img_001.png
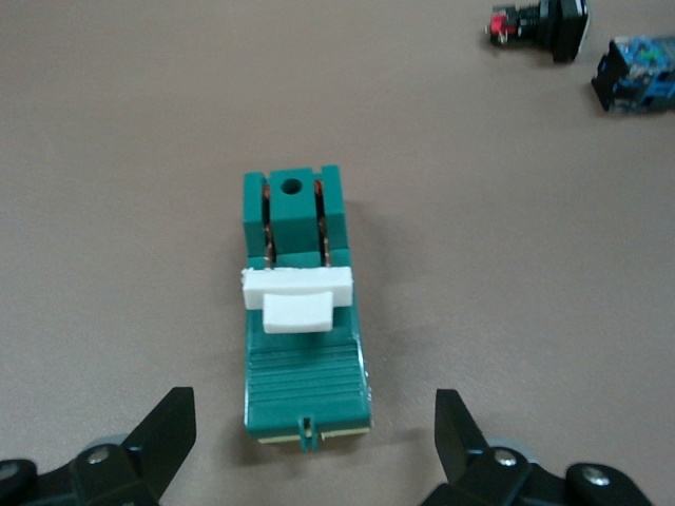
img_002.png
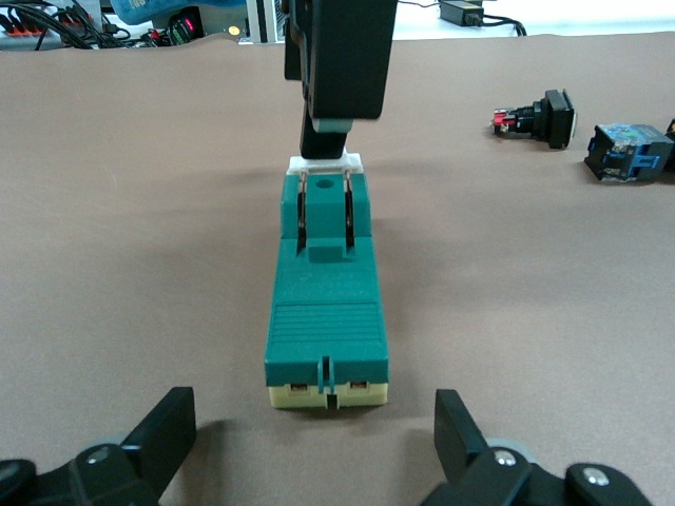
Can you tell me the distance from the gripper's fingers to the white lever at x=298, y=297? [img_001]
5.6 cm.

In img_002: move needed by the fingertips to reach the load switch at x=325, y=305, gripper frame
Right 0.5 cm, then up 4.5 cm, then back 0.6 cm.

